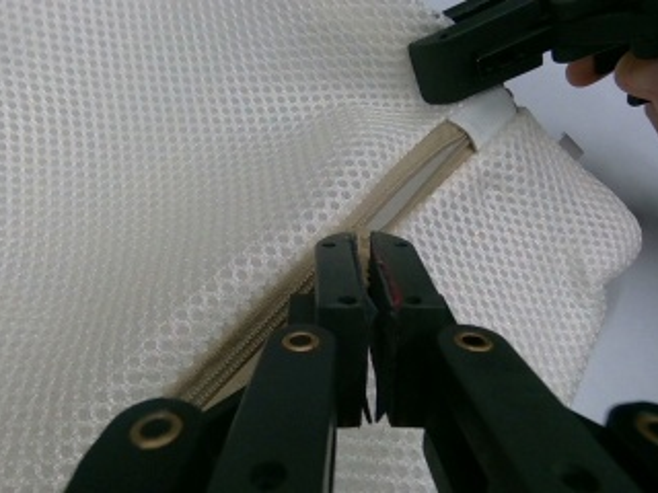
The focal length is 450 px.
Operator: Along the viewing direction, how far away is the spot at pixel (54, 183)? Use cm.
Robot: 15.1 cm
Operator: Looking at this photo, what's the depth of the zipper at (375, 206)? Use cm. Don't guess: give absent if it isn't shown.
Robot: 12.4 cm
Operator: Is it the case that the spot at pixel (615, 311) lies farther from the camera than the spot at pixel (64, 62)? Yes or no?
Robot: Yes
